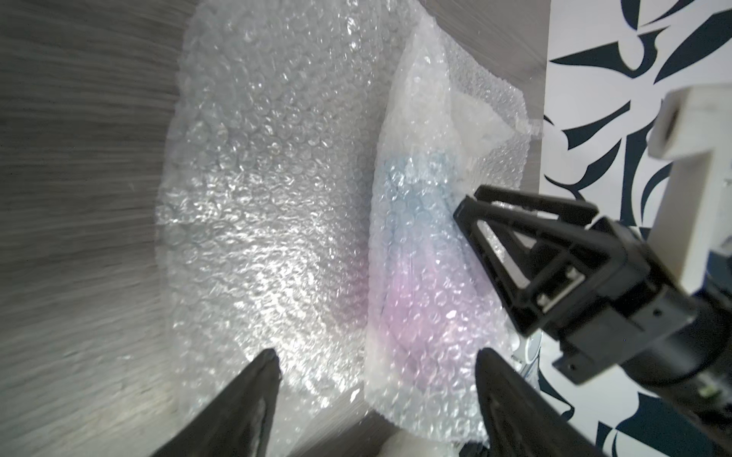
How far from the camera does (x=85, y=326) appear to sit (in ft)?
0.349

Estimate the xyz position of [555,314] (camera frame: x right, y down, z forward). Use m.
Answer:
(0.093, 0.045, 0.130)

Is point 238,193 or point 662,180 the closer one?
point 238,193

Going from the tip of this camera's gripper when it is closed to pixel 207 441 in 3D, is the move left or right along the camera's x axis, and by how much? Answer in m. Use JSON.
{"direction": "left", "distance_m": 0.038}

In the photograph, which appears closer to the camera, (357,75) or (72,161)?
(72,161)

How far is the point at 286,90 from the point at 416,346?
6.62 inches

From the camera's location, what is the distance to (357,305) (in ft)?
0.694

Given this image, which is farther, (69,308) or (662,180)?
(662,180)

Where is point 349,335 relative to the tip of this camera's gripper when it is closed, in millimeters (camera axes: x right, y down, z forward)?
(-19, 38, 113)

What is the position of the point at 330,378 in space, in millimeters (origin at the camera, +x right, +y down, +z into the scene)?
(-33, 116, 200)

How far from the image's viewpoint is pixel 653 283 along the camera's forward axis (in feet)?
0.366

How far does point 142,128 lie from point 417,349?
17.9 cm

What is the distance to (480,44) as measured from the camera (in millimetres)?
320

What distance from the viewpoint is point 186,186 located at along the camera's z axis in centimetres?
12.5

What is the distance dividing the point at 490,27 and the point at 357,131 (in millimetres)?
278

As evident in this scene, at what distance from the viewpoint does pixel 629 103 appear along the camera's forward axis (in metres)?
0.489

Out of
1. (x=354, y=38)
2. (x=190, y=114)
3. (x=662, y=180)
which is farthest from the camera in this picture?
(x=662, y=180)

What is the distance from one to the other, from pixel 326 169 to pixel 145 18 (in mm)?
106

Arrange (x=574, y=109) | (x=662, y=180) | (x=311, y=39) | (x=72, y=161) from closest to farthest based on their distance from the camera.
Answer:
1. (x=72, y=161)
2. (x=311, y=39)
3. (x=662, y=180)
4. (x=574, y=109)

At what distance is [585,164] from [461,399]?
23.75 inches

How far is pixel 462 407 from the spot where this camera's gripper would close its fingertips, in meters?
0.095

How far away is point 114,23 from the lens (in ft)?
0.342

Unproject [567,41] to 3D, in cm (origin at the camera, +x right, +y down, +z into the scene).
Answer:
(41.3, -35.6, 54.4)

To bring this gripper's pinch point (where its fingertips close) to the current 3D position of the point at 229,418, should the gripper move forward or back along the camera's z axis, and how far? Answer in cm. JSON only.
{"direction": "back", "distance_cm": 3.0}

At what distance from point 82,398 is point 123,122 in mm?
111

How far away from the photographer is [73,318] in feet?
0.342

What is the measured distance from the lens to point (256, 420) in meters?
0.081
